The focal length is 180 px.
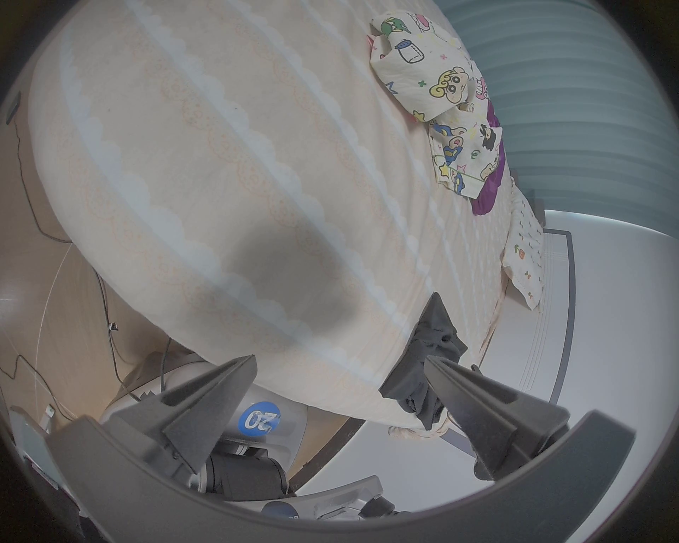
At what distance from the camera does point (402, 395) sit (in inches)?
8.76

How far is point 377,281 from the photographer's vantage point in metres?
0.19

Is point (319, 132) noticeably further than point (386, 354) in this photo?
No

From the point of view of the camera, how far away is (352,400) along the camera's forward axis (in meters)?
0.20

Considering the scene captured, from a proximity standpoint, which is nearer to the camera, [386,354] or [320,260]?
[320,260]

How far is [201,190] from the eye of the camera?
0.09 m

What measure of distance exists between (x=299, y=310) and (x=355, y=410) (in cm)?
19.2

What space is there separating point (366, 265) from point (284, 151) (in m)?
0.12

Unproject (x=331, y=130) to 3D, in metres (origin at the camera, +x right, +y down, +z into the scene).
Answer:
(-0.006, -0.118, 0.131)

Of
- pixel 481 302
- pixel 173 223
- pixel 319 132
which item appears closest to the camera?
pixel 173 223

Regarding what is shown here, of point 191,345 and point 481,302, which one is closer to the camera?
point 191,345

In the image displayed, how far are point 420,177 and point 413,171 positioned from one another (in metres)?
0.02

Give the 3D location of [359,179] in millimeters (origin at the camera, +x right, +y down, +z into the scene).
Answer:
(19, -84, 156)

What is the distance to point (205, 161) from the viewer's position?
0.09m

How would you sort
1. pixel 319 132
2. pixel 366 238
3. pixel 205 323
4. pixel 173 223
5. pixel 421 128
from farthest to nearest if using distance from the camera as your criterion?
pixel 421 128 → pixel 366 238 → pixel 319 132 → pixel 205 323 → pixel 173 223

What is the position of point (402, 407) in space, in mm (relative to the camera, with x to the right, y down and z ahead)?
(121, 256, 287)

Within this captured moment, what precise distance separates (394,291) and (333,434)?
45.86 inches

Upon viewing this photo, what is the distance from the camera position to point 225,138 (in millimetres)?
88

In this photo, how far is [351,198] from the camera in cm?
15.4

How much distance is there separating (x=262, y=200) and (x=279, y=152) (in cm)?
3.8

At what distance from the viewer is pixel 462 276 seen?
34.9 centimetres

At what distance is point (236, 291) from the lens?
0.11 metres

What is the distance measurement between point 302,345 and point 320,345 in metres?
0.02
